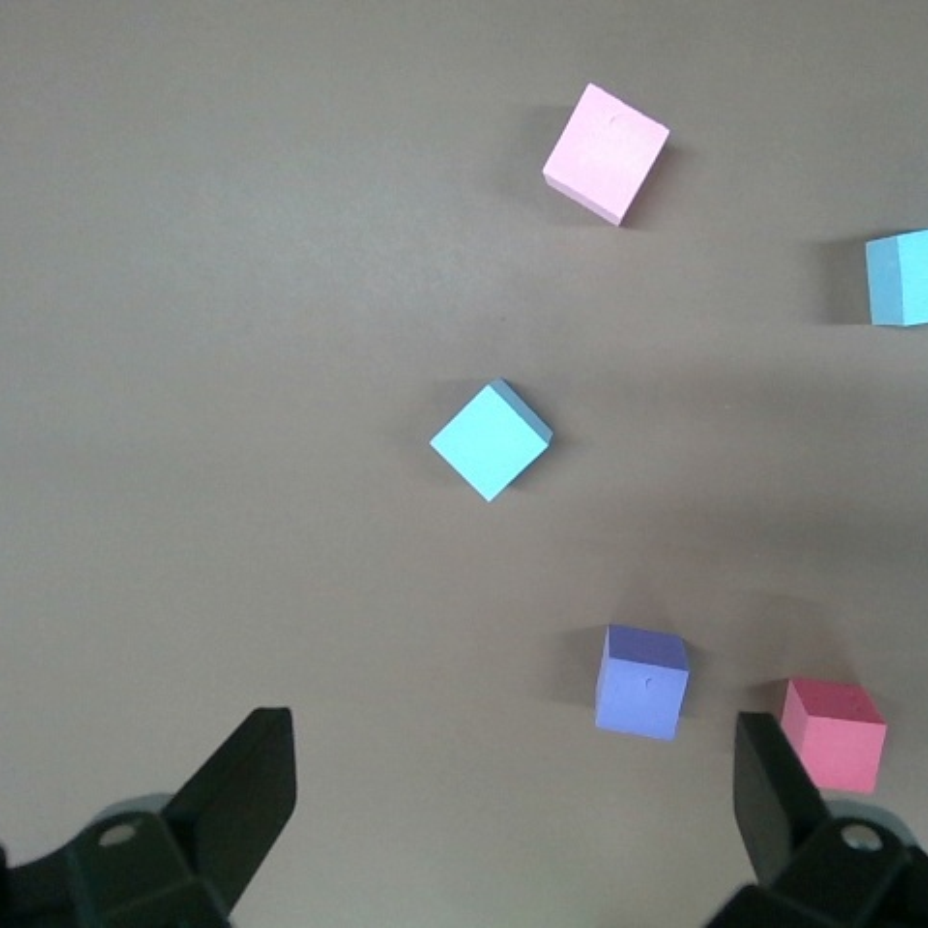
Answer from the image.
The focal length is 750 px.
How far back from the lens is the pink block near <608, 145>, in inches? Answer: 19.0 inches
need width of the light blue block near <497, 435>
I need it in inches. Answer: 2.7 inches
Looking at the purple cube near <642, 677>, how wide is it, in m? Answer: 0.062 metres
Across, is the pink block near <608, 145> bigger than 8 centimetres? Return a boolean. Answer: false
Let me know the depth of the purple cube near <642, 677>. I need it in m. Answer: 0.561 metres
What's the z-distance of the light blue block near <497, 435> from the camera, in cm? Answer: 52.5 centimetres
